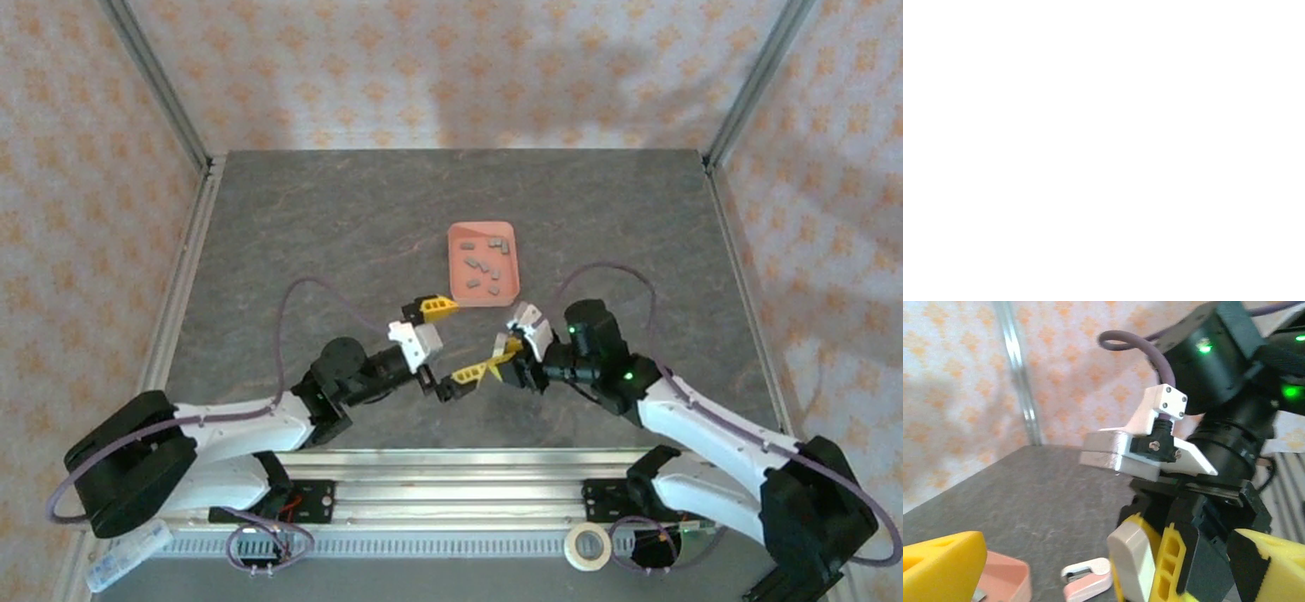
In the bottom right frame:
is the camera less than 44 cm away from pixel (1003, 455)
=> No.
Is the tray at (1010, 581) nearer the camera than pixel (1279, 385) is?
=> No.
If I'm looking through this camera, how far away is the stapler at (1085, 581)?
=> 30.3 cm.
Give me the depth of pixel (1147, 501).
=> 18.4 cm.
Estimate depth: pixel (1122, 445).
=> 13.5 cm.
Determine whether pixel (1116, 352) or pixel (1212, 583) is closer to the camera.
=> Pixel (1212, 583).
Tell me how far it is between the stapler at (1085, 581) and the tray at (1010, 581).
=> 11.3 cm.
